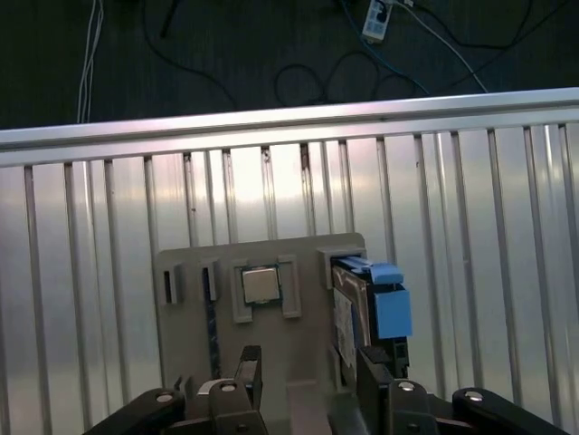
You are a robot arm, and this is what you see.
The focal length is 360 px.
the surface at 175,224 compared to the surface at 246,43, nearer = surface at 175,224
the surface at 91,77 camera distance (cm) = 120.7
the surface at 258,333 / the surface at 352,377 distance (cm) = 10.7
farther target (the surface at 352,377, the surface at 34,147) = surface at 34,147
